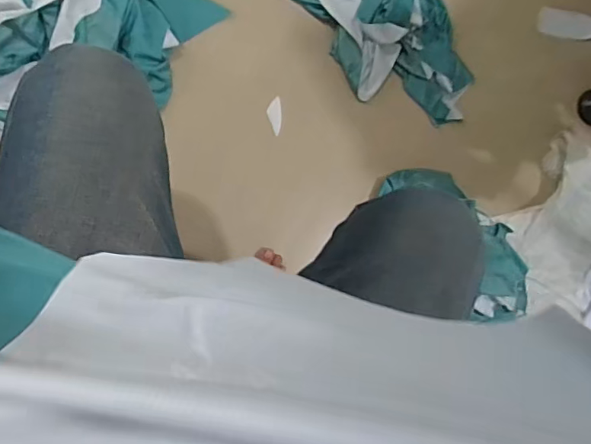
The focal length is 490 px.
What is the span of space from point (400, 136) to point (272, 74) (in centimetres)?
29.7

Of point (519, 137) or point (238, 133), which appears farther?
point (519, 137)

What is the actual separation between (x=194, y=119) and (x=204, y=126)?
0.94 inches

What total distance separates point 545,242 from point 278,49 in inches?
28.24

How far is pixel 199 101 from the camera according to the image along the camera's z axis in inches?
39.13

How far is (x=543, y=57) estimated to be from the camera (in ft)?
4.031

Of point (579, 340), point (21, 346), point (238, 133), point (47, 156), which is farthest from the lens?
point (238, 133)

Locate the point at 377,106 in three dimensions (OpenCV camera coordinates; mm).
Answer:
(159, -233, 1075)

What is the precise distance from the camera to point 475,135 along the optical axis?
1.244 metres

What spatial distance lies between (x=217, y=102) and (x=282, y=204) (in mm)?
243

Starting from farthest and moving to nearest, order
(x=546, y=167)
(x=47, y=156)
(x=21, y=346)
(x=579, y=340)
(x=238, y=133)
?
1. (x=546, y=167)
2. (x=238, y=133)
3. (x=47, y=156)
4. (x=21, y=346)
5. (x=579, y=340)

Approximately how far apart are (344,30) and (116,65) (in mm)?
671

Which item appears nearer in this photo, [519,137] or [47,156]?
[47,156]

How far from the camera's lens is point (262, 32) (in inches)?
39.47

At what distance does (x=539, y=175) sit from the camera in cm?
118.1

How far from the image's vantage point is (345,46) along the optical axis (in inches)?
40.75

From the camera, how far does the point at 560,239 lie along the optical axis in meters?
1.191

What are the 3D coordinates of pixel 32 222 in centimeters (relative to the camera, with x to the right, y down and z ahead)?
(-21.6, -0.1, 37.7)

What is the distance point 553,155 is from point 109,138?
104.0 centimetres

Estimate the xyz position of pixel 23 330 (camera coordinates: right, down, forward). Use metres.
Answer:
(-0.213, 0.084, 0.352)

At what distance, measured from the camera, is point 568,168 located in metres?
1.200

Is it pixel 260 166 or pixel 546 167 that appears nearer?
pixel 260 166

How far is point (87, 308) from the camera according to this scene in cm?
36.4
